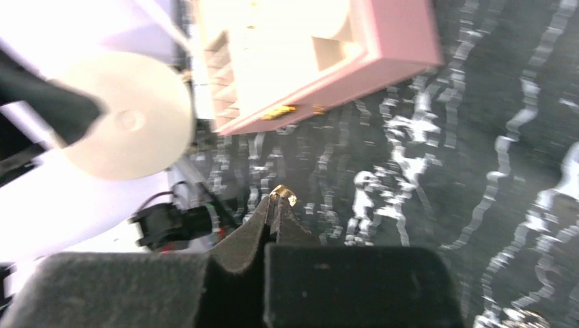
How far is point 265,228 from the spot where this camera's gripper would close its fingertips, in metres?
0.05

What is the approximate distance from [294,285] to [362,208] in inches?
10.95

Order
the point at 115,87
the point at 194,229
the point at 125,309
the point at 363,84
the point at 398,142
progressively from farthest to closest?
1. the point at 194,229
2. the point at 115,87
3. the point at 398,142
4. the point at 363,84
5. the point at 125,309

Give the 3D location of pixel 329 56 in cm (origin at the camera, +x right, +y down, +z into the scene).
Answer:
(2.8, -7.8, 20.8)

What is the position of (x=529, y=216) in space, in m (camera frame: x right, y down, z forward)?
(0.154, 0.032, 0.188)

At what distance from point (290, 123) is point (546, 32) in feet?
0.80

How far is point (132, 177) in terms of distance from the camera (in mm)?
553

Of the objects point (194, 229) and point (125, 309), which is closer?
point (125, 309)

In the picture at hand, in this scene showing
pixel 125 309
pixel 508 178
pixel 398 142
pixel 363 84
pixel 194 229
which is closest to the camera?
pixel 125 309

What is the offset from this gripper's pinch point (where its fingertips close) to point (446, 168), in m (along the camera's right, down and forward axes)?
(0.128, -0.017, 0.076)

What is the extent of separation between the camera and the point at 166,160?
0.59 metres

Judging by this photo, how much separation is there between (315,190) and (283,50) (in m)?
0.17

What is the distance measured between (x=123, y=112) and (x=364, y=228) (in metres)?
0.45

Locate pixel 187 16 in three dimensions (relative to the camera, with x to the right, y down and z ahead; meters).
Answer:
(-0.199, -0.292, 0.571)

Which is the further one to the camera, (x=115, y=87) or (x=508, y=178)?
(x=115, y=87)

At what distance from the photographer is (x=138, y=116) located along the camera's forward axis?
0.53 m

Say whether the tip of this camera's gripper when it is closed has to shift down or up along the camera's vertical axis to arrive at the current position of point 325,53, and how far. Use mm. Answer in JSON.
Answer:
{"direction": "up", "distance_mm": 97}

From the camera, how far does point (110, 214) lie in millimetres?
793

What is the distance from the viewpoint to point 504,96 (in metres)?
0.19

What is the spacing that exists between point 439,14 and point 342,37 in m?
0.08

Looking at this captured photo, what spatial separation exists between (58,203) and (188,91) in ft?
1.48

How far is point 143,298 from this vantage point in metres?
0.03

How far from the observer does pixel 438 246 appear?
0.24 metres

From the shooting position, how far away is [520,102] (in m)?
0.18

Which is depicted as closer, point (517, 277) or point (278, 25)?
point (517, 277)

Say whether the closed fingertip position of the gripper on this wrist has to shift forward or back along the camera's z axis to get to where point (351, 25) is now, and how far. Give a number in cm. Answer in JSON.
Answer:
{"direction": "forward", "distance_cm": 2.0}

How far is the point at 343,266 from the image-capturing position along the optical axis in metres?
0.03
